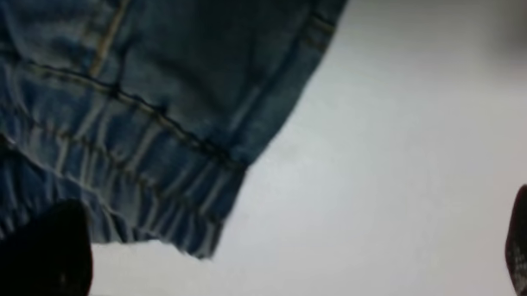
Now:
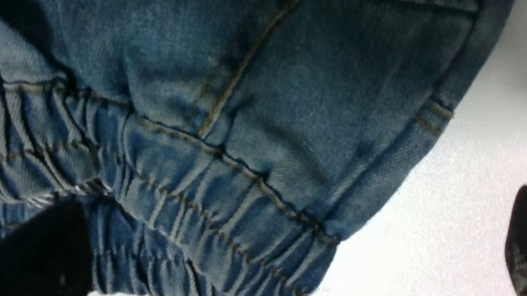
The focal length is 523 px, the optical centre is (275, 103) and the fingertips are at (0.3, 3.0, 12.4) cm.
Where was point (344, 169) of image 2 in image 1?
[239, 94]
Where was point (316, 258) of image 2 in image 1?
[225, 184]
